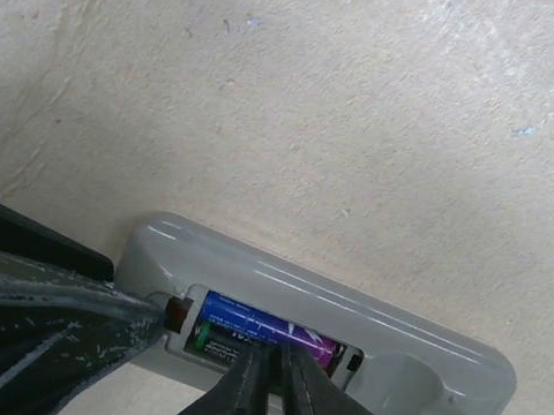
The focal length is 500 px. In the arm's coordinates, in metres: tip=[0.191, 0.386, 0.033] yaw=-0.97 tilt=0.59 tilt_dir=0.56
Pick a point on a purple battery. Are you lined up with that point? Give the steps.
Purple battery: at (229, 312)
Spot straight below the gripper: (274, 349)
Error right in the image ≈ -0.013 m
Error up in the image ≈ 0.011 m
Image right, in the arm's axes = (cos(yaw), sin(yaw)) = (cos(-0.97), sin(-0.97)) = (0.565, -0.825)
Image up, in the arm's axes = (-sin(yaw), cos(yaw)) = (0.825, 0.565)
Move = error right × image right + error up × image up = -0.013 × (0.565, -0.825) + 0.011 × (0.825, 0.565) = (0.002, 0.017) m
Goal = tip + move = (0.191, 0.386) + (0.002, 0.017) = (0.193, 0.403) m
Distance to move = √(0.002² + 0.017²) = 0.017 m
Lined up (within 0.02 m)? 0.017 < 0.02, so yes
